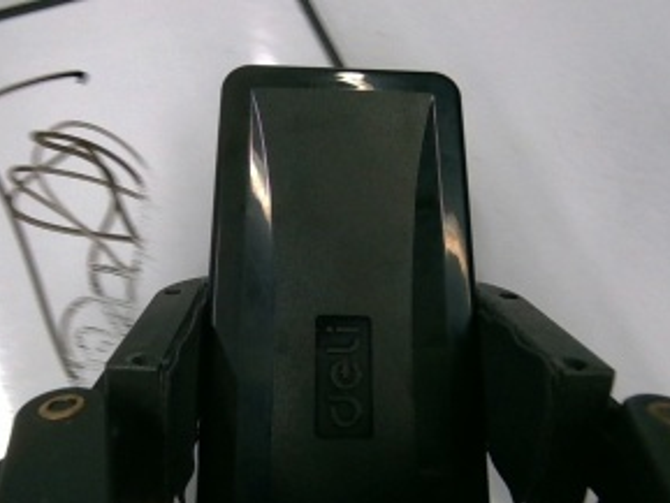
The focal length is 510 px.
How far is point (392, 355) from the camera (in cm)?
7.9
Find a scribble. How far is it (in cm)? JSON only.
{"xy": [82, 156], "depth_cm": 12.4}
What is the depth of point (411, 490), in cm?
7.4
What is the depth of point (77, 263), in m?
0.118
